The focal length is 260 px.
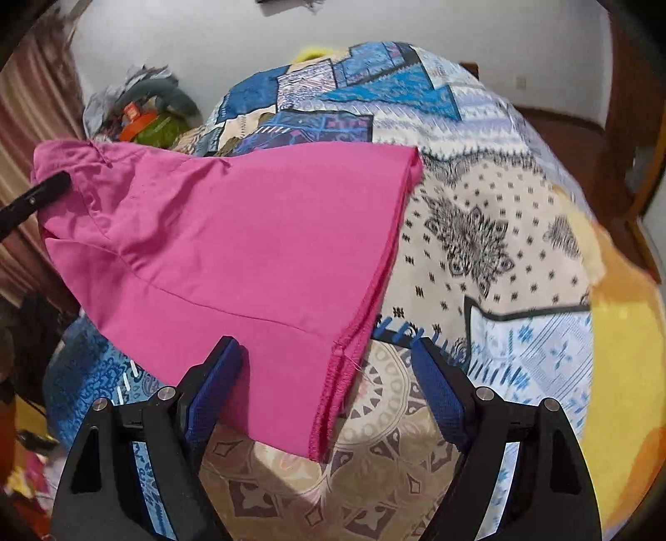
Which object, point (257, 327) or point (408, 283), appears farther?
point (408, 283)

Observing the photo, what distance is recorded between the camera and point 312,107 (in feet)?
1.073

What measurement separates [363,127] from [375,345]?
29.8 centimetres

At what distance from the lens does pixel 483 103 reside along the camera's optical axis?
0.300 meters

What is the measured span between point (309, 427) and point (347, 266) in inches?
3.31

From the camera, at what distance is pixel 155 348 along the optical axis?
0.375ft

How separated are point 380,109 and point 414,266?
283mm

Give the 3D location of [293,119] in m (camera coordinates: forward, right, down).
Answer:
(0.323, -0.047, -0.228)

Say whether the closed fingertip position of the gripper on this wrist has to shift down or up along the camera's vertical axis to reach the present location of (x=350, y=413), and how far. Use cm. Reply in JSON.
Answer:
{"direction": "down", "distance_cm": 2.1}

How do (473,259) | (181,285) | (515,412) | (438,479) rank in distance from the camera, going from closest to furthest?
(515,412), (438,479), (181,285), (473,259)

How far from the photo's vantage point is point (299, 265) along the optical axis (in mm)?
142

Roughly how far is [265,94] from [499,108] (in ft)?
2.005

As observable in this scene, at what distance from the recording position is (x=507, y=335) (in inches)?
6.24

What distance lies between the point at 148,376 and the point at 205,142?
2.247 ft

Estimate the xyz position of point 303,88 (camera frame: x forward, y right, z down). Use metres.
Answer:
(0.570, -0.061, -0.516)

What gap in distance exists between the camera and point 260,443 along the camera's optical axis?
0.087 m

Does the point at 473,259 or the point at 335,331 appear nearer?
the point at 335,331

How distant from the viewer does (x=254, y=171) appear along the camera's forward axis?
0.671 ft

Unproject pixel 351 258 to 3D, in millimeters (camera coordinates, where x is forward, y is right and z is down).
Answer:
(142, 14, -10)

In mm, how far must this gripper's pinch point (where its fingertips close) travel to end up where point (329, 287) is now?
31

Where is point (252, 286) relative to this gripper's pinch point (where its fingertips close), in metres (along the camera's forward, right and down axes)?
(0.006, -0.041, -0.031)

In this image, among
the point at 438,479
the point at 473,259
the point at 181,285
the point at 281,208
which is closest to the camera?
the point at 438,479

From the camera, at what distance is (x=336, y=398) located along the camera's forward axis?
97 mm

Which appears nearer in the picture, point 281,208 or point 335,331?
point 335,331

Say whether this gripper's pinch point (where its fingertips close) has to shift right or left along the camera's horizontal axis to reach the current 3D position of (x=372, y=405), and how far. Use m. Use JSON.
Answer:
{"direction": "right", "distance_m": 0.019}

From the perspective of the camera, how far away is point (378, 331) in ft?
0.400

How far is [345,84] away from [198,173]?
0.531 meters
